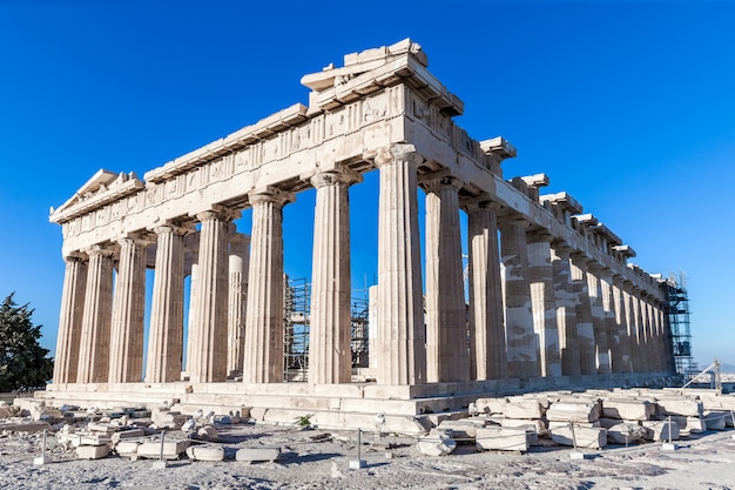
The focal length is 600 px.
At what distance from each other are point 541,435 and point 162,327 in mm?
18873

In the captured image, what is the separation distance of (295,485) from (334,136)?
1329cm

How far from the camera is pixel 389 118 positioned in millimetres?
18719

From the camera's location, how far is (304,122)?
2211 centimetres

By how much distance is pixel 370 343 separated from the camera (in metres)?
33.8

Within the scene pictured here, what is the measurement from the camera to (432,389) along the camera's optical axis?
17328mm

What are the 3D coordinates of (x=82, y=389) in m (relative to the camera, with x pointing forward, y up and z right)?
(29.88, -7.25, -14.28)

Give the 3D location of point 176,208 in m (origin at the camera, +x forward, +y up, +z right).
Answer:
(27.28, 1.67, -8.74)

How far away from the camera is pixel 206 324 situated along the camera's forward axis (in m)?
24.8

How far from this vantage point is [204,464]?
11.3 metres

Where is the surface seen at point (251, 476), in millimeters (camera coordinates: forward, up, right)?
(10258, -3984, -1992)

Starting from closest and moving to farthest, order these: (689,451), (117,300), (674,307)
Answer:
(689,451) → (117,300) → (674,307)

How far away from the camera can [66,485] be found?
9.65 meters

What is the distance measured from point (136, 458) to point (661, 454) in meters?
10.5

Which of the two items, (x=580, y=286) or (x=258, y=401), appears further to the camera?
(x=580, y=286)

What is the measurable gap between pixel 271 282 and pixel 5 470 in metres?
12.2

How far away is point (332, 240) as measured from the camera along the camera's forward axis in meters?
20.1

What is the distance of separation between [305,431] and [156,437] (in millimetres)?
4206

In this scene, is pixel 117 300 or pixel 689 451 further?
pixel 117 300

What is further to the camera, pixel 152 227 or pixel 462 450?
pixel 152 227

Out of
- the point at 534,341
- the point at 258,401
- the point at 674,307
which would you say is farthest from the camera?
the point at 674,307

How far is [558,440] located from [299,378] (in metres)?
24.1

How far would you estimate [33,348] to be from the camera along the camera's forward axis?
41.1 meters
